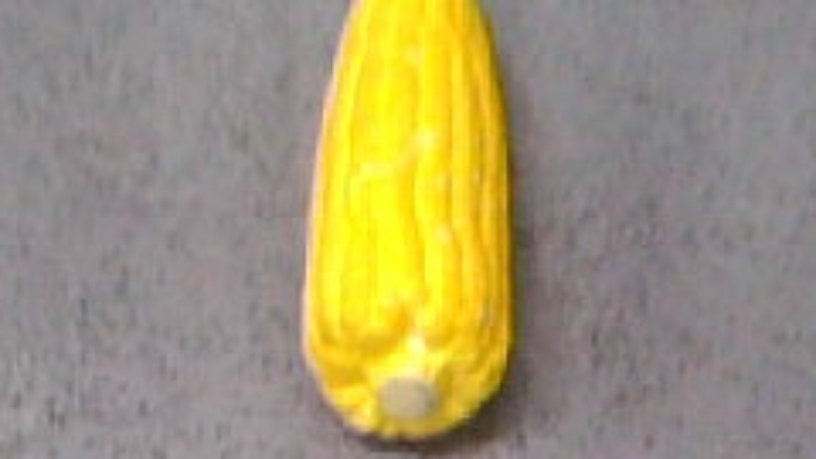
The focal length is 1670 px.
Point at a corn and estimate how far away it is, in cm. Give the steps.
Pixel: (413, 249)
Opposite edges: (314, 185), (508, 185)
Apparent size = 508 - 314 = 194 px
True size ≈ 4.7 cm
Depth = focal length · true size / apparent size = 1670 · 4.7 / 194 = 40.5 cm
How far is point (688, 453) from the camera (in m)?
0.40
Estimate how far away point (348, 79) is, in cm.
43.9
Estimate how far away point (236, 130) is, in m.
0.48
